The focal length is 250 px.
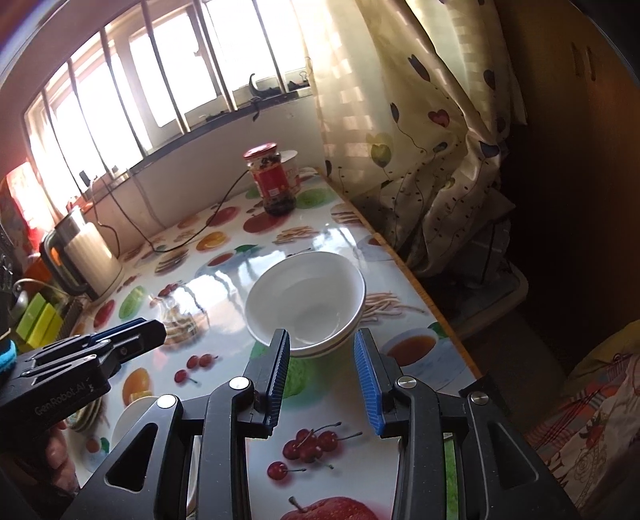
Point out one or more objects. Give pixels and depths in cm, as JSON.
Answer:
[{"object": "bench", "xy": [328, 451], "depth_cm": 16.1}, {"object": "jar", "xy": [273, 179], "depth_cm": 41.9}]

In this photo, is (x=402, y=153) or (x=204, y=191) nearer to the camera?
(x=402, y=153)

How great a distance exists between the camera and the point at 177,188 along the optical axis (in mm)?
581

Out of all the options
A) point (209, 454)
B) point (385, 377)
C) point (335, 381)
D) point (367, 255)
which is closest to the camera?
point (209, 454)

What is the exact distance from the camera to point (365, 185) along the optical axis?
528 millimetres

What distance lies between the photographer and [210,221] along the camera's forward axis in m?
0.553

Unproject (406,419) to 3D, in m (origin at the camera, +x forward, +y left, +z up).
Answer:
(0.063, -0.027, -0.046)

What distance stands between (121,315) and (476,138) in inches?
30.83

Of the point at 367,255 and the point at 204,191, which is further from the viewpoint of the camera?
the point at 204,191

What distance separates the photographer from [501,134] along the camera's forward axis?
49.6cm

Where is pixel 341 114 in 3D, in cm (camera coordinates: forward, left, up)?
(44.6, -4.6, 33.6)

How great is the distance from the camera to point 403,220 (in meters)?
0.496

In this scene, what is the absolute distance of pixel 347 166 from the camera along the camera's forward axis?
52.4 cm

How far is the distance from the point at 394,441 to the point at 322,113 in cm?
59.7

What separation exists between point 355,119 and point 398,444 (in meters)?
0.529

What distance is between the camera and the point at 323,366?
0.730ft

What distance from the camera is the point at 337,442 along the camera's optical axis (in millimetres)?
165

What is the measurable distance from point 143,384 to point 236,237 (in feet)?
1.024
